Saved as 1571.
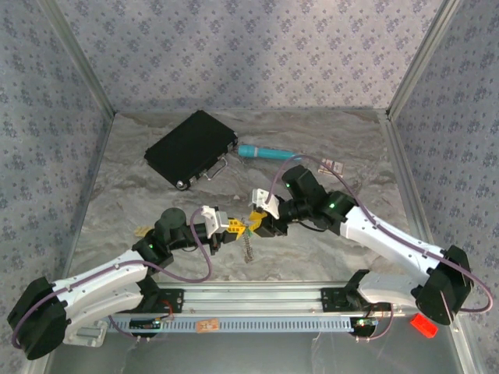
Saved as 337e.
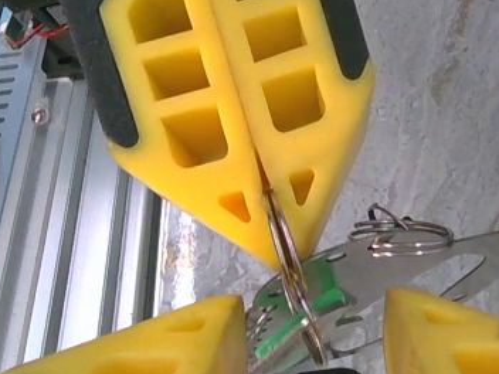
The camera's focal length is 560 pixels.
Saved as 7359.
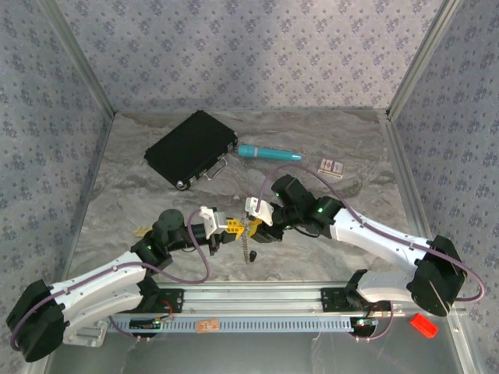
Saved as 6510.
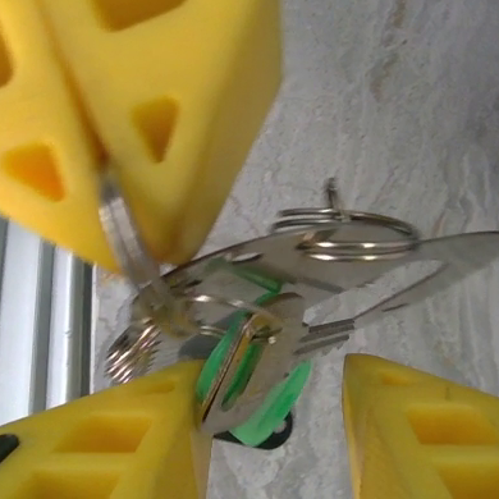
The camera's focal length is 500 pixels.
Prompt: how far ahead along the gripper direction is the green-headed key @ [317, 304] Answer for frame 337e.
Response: about 0.5 in

